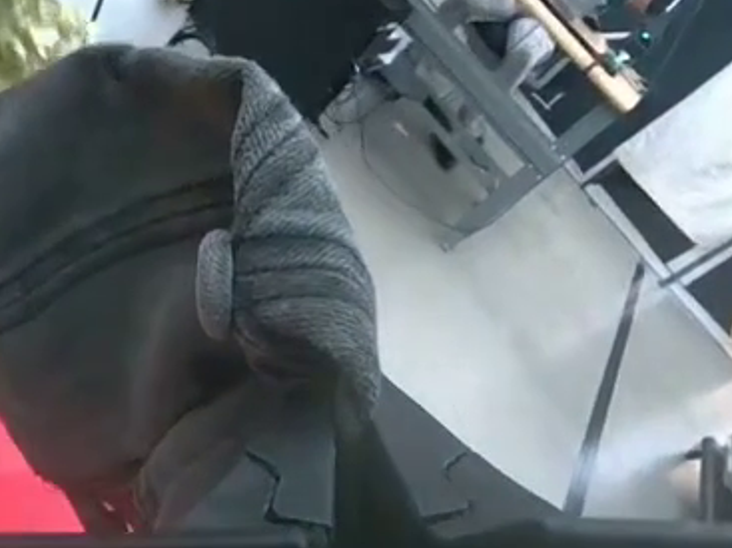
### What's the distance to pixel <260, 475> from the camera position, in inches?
around 2.6in

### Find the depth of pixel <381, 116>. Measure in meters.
around 2.986m

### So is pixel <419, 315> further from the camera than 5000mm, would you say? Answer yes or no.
no

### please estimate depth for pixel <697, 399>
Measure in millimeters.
around 3636mm

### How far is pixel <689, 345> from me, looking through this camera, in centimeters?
around 410.3cm

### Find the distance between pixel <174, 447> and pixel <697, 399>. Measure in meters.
around 3.977m

